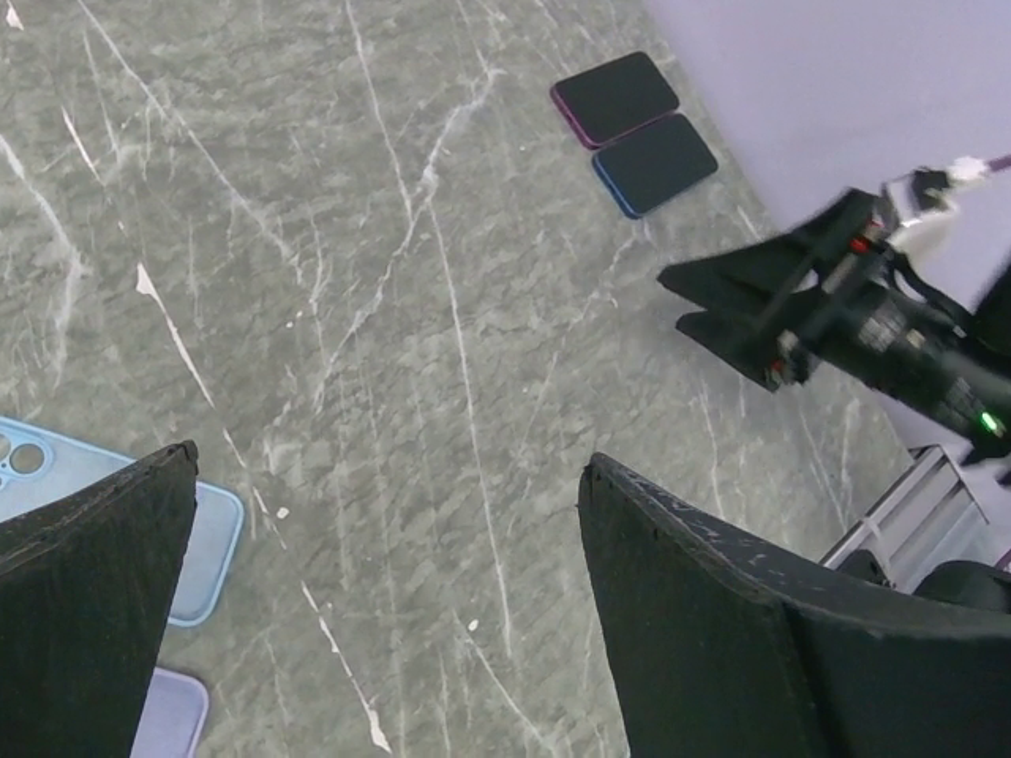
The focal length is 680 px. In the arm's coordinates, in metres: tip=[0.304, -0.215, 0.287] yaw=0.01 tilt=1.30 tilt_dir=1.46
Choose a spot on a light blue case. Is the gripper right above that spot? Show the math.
Light blue case: at (15, 466)
Spot straight below the gripper: (207, 581)
Offset right in the image ≈ -0.105 m
Offset up in the image ≈ 0.052 m
Image right, in the arm's axes = (cos(yaw), sin(yaw)) = (cos(0.01), sin(0.01)) = (1.000, 0.010)
Image up, in the arm's axes = (-sin(yaw), cos(yaw)) = (-0.010, 1.000)
Move = offset right × image right + offset up × image up = -0.105 × (1.000, 0.010) + 0.052 × (-0.010, 1.000) = (-0.106, 0.051) m
New position = tip + move = (0.304, -0.215) + (-0.106, 0.051) = (0.198, -0.164) m
Distance to move = √((-0.106)² + 0.051²) = 0.118 m
Lined up (within 0.02 m)? 0.118 ≥ 0.02, so no
